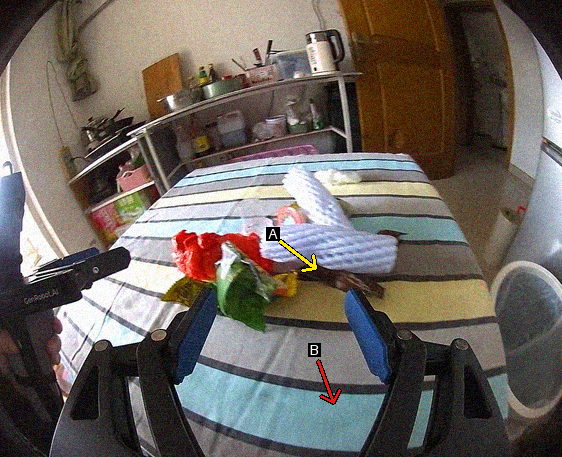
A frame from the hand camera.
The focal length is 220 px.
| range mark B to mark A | 11.2 cm |
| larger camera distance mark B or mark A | mark A |
